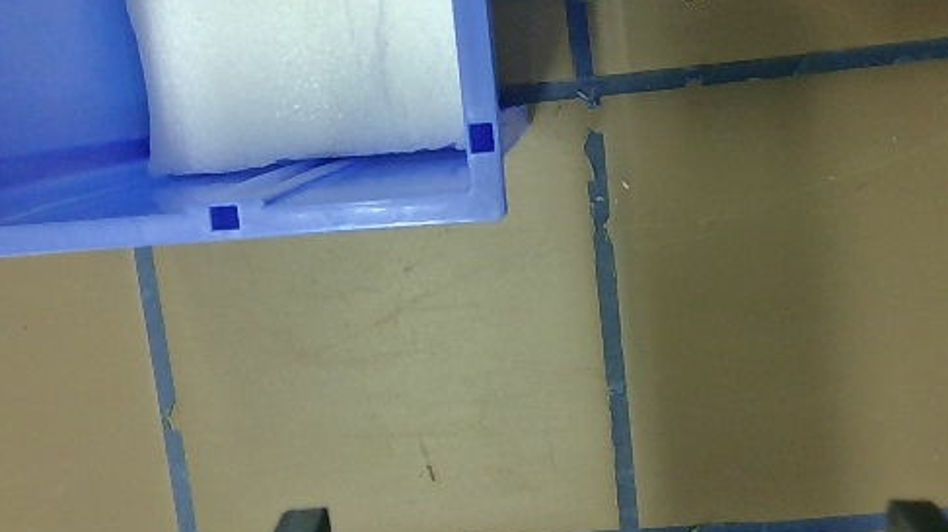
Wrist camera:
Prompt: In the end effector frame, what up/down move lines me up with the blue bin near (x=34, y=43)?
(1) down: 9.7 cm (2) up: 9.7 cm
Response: 2

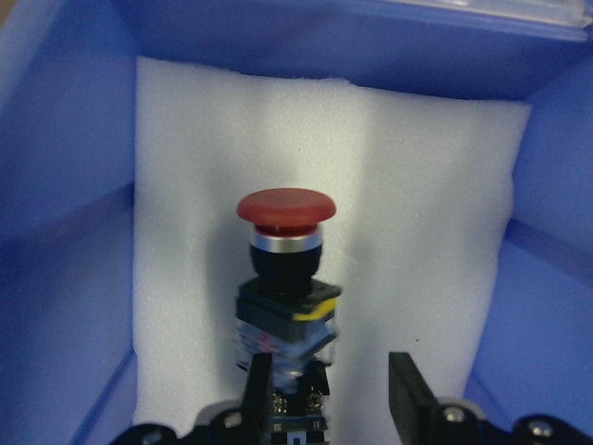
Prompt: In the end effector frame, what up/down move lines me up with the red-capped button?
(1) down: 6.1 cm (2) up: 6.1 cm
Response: 2

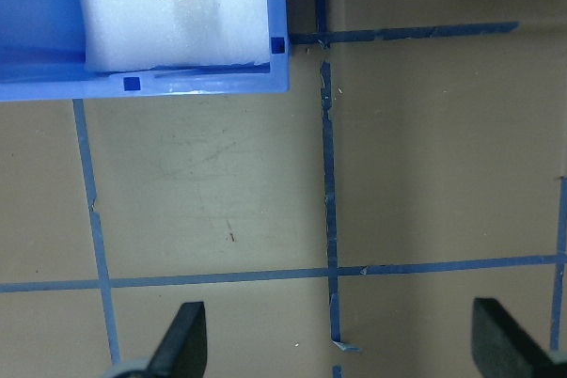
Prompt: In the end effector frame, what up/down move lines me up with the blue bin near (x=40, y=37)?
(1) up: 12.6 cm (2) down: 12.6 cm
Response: 1

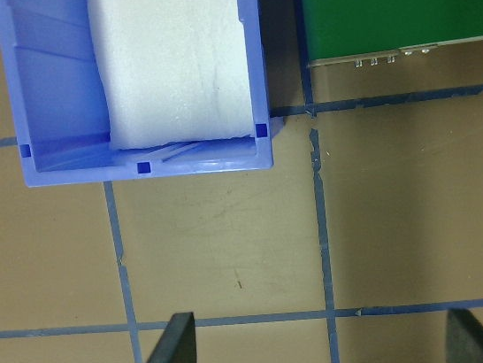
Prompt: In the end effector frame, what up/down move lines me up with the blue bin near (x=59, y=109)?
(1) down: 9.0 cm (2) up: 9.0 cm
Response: 2

